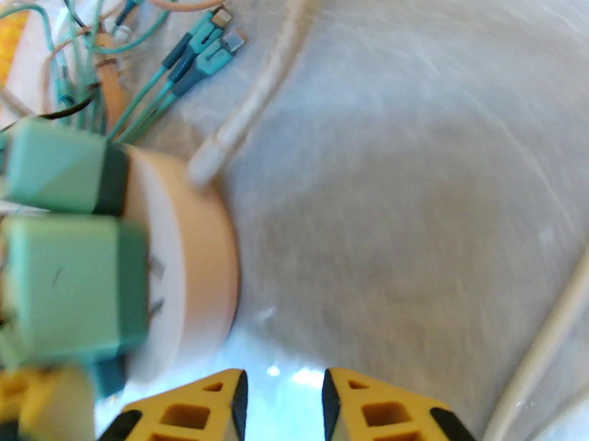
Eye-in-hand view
| lateral and vertical fingertip move to the round socket at pixel (204,252) | 2.4 cm to the left; 2.5 cm up |
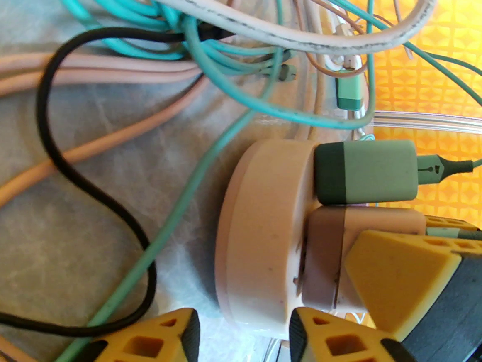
| lateral and vertical fingertip move to the pink plug at pixel (328,261) | 4.0 cm to the right; 1.1 cm up |
